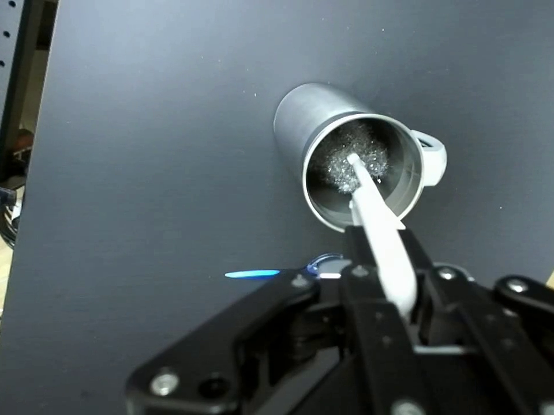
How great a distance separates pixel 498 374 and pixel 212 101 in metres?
0.45

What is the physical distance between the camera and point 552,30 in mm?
477

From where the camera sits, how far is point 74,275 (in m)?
0.55

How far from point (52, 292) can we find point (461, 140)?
0.55m

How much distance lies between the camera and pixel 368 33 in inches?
18.39

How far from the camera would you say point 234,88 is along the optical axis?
18.89 inches

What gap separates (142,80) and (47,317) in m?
0.33

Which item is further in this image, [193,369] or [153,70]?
[153,70]

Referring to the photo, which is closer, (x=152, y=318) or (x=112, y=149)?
(x=112, y=149)

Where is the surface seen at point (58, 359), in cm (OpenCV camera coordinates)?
(-29.1, 20.4, 58.6)

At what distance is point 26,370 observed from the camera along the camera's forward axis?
588 millimetres

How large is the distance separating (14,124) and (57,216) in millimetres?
111

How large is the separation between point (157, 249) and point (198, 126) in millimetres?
164

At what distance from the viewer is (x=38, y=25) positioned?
18.17 inches

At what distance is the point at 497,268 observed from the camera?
1.910 feet

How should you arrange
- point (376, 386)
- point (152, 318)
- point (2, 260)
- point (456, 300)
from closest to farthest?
point (376, 386) → point (456, 300) → point (152, 318) → point (2, 260)

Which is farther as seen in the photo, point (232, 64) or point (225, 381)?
point (232, 64)

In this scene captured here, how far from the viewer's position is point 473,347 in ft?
0.29

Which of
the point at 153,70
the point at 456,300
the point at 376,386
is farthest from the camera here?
the point at 153,70

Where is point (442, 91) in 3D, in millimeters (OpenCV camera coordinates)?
(198, -138, 493)

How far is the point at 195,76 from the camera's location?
474 millimetres

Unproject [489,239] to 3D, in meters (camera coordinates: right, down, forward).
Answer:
(0.293, 0.044, 0.566)

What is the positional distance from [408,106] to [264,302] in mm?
443
